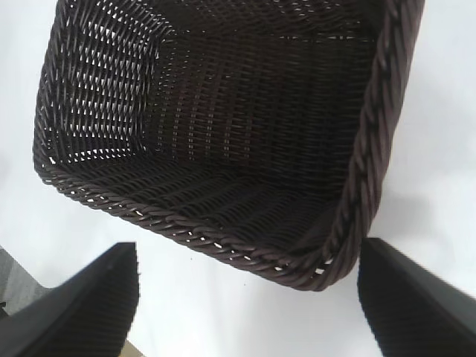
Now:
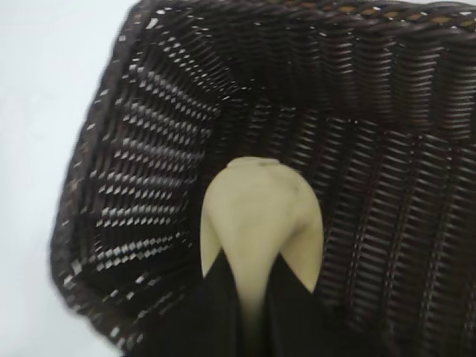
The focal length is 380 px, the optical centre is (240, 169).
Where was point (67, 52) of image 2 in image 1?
hidden
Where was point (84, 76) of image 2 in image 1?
hidden
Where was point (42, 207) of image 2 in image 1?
hidden
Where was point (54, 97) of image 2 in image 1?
hidden
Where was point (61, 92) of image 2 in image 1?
hidden
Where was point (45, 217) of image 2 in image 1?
hidden
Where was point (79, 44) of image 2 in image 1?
hidden
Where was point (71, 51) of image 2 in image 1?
hidden
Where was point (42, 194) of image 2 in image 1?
hidden
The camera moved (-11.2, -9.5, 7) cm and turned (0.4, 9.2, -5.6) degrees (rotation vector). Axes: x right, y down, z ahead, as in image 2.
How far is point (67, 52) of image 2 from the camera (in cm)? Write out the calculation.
Same point in image 1: hidden, so can't triangulate
Estimated depth ~ 36.7 cm
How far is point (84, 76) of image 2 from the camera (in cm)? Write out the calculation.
Same point in image 1: hidden, so can't triangulate
Estimated depth ~ 35.3 cm
